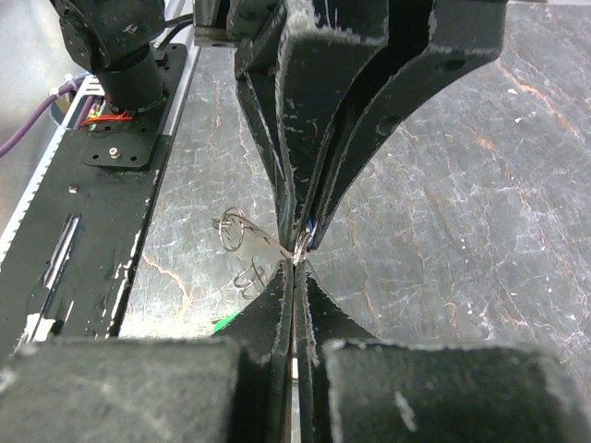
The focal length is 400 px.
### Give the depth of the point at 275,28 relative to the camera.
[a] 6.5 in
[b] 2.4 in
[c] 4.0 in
[c]

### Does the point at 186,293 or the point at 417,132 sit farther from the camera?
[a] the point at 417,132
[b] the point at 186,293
[a]

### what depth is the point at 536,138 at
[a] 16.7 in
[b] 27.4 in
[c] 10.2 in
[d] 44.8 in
[a]

